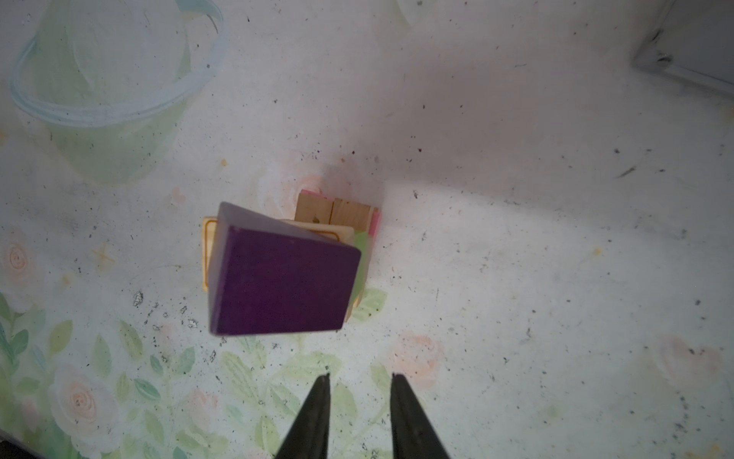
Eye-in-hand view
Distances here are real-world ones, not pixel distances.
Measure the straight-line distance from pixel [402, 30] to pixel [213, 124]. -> around 6.8 inches
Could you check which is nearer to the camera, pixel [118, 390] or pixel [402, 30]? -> pixel [402, 30]
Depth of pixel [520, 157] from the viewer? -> around 7.1 inches
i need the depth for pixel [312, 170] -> around 8.4 inches
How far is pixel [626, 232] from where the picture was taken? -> around 6.7 inches
